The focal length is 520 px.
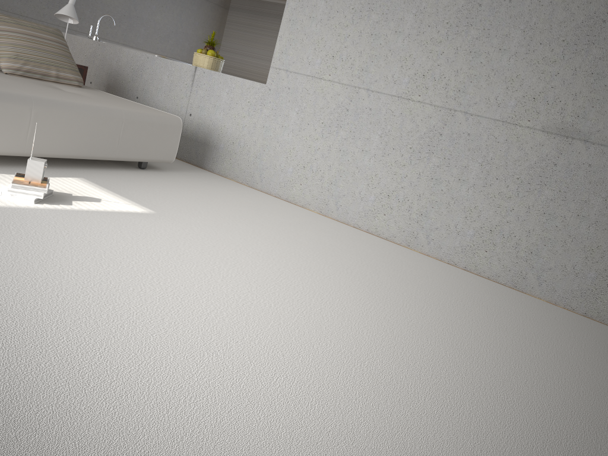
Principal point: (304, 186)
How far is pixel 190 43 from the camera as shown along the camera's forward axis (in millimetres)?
9956

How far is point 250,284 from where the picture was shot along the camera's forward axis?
2656 millimetres

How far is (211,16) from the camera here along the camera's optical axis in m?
10.2

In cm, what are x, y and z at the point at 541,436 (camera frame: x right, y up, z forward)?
(87, -92, 193)

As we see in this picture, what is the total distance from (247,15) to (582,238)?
8173mm

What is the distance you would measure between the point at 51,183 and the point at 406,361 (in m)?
2.58

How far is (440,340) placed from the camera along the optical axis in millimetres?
2578

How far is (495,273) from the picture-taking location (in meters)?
4.02

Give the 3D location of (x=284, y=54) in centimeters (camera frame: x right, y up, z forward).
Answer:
(-18, 125, 500)

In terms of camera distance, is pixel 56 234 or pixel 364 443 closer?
pixel 364 443

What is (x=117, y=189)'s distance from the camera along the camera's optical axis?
3.81 m

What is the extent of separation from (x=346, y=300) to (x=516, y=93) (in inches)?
87.3

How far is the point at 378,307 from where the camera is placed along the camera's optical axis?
2807 mm

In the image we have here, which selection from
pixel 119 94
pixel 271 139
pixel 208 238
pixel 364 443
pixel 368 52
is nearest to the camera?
pixel 364 443

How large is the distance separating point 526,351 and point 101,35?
308 inches

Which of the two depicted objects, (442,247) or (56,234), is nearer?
(56,234)

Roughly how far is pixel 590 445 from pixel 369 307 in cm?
113

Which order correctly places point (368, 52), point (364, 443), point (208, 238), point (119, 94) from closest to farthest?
point (364, 443), point (208, 238), point (368, 52), point (119, 94)

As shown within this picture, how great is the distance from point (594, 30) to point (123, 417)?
3793 mm

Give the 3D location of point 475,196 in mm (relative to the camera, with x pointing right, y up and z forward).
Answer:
(1339, -80, 4102)

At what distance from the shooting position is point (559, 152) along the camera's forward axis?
12.5 feet

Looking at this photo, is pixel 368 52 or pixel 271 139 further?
pixel 271 139

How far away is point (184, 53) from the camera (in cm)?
992
